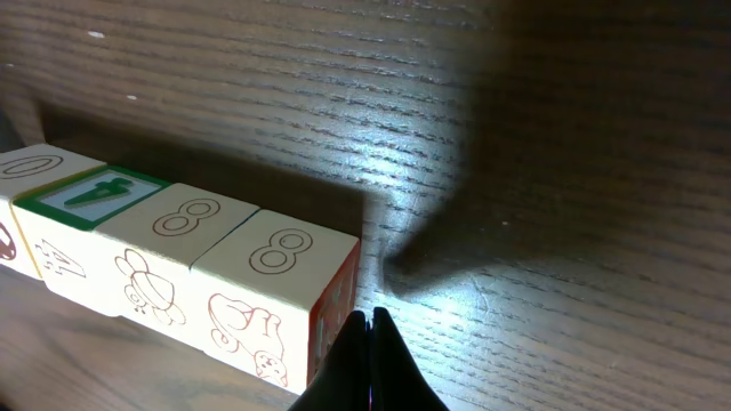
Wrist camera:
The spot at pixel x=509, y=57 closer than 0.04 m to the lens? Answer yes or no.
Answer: no
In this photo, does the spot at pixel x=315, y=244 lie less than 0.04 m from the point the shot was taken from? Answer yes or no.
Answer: no
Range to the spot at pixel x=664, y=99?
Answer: 0.062 m
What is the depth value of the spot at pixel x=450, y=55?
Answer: 0.071 m
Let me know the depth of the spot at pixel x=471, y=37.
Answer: 0.068 m
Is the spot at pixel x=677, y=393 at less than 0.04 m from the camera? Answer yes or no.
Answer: no
